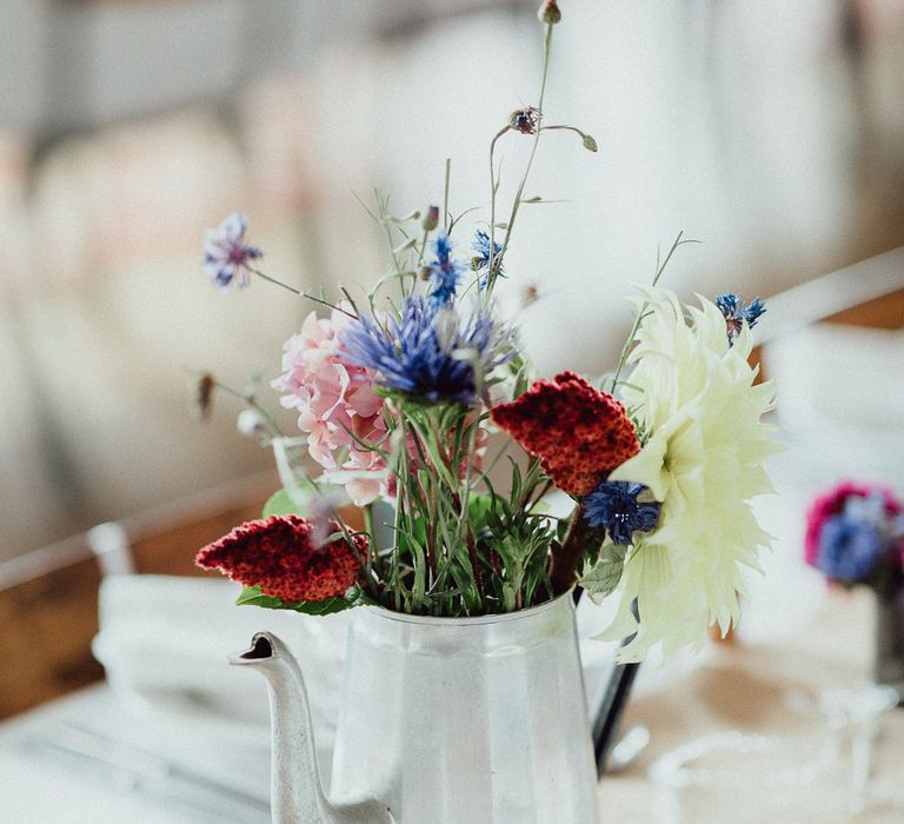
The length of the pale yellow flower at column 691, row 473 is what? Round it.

roughly 15 cm

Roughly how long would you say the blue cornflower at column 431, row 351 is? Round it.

roughly 7 cm

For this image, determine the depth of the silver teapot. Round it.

roughly 80 cm

